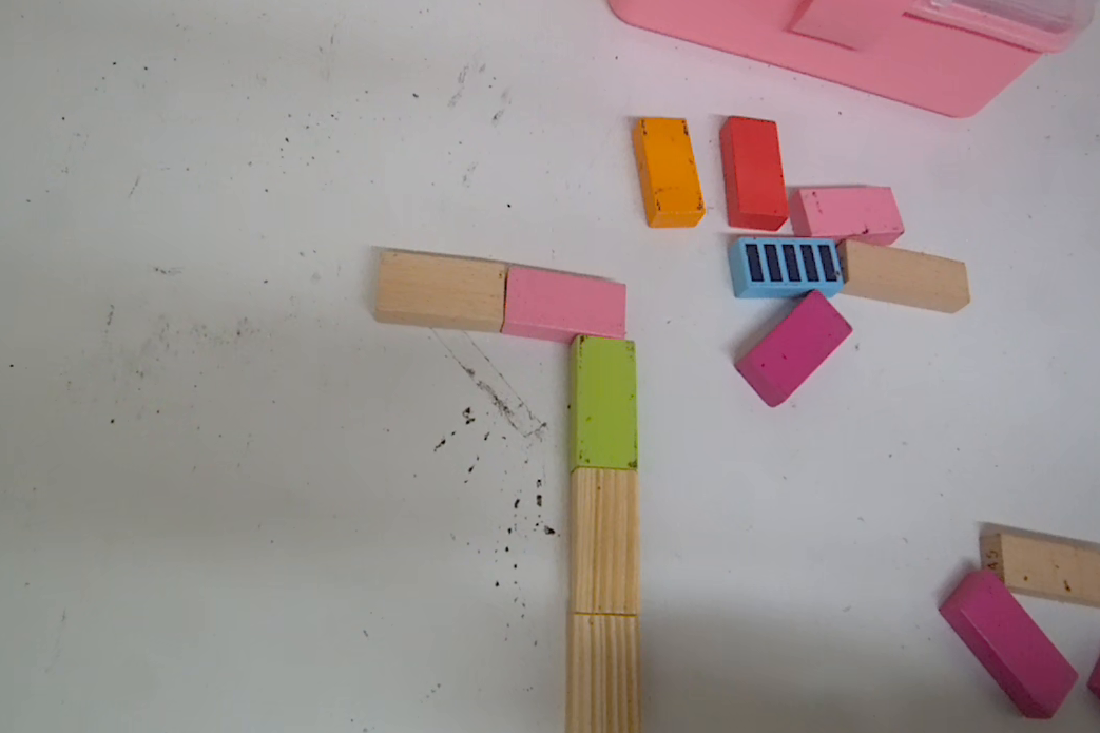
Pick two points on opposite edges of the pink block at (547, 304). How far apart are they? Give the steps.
Real size ≈ 5.9 cm
Endpoints: (505, 299), (625, 316)
Size in the image = √((625 − 505)² + (316 − 299)²) = 121 px
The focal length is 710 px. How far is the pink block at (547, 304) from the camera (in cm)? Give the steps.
Depth = focal length × real size / size in the image = 710 × 5.9 / 121 = 34.6 cm
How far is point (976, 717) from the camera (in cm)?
32.8
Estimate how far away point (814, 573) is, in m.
0.335
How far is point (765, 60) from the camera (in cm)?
42.5
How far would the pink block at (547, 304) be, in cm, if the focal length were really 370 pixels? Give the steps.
Depth = focal length × real size / size in the image = 370 × 5.9 / 121 = 18.0 cm
